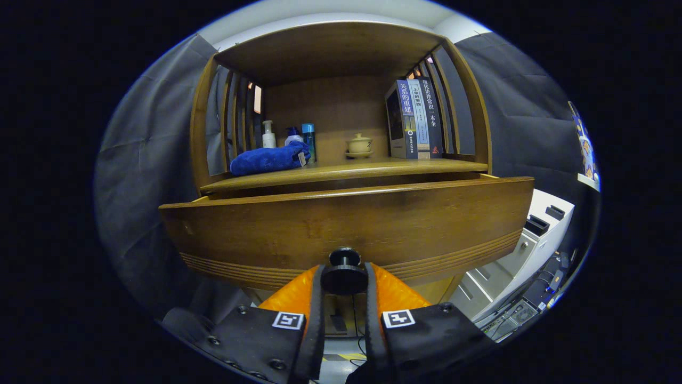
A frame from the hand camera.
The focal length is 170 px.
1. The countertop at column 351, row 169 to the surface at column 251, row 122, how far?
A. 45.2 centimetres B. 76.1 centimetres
A
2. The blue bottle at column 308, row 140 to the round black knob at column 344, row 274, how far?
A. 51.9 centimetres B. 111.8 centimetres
A
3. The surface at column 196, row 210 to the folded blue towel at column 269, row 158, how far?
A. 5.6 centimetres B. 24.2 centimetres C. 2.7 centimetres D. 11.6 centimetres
B
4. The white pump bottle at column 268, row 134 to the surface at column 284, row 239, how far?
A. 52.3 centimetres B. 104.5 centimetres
A
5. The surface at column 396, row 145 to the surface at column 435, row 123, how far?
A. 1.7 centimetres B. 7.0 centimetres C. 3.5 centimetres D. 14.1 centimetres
D
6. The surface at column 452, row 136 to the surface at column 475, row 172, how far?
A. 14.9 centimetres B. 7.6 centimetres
A
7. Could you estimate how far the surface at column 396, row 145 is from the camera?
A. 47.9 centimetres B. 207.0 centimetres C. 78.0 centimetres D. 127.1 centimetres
A
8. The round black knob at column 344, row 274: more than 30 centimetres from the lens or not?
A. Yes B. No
B
